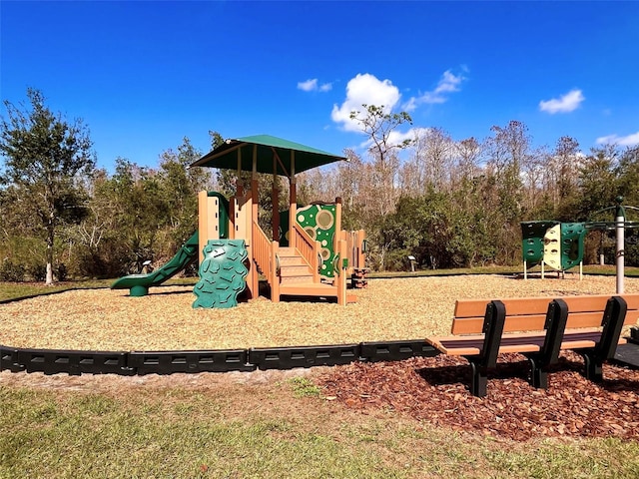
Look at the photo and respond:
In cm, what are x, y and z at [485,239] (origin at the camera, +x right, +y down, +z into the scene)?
(746, 2, 1772)

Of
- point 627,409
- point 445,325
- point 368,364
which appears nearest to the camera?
point 627,409

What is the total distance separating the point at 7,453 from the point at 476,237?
1771 centimetres

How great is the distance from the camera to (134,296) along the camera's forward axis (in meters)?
9.42

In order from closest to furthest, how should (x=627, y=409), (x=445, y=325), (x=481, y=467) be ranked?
1. (x=481, y=467)
2. (x=627, y=409)
3. (x=445, y=325)

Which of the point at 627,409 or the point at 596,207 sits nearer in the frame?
the point at 627,409

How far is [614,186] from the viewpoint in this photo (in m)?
17.1

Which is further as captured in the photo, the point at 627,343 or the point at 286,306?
the point at 286,306

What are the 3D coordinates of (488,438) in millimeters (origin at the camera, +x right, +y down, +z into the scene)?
(1149, 1353, 2680)

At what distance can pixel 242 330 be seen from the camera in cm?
588

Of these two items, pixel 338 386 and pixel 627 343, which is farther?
pixel 627 343

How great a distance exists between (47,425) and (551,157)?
33.4 metres

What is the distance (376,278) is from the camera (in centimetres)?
1319

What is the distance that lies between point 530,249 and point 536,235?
52cm

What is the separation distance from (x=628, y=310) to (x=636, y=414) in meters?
0.95

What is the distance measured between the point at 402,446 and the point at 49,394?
10.1ft

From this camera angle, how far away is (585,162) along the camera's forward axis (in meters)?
22.1

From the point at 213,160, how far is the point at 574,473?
921cm

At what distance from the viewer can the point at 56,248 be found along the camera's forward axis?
547 inches

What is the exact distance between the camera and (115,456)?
243cm

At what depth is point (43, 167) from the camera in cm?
1190

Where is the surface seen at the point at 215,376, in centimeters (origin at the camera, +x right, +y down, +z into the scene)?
(-105, 138, 398)

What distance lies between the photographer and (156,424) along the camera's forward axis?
287 cm
